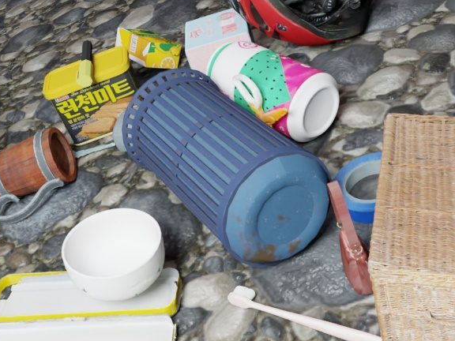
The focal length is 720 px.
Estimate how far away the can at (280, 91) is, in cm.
91.1
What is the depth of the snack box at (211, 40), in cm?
107.5
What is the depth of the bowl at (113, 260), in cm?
74.7
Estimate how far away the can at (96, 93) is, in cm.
106.8
